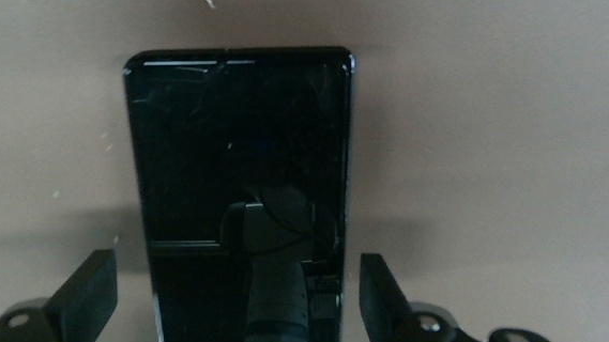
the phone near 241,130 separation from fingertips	2.6 inches
